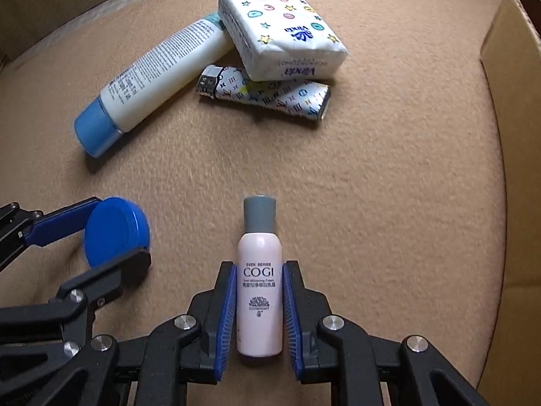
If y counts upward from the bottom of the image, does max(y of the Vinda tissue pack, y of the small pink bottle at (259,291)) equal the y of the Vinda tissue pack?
yes
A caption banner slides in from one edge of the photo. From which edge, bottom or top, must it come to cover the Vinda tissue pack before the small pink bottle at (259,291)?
top
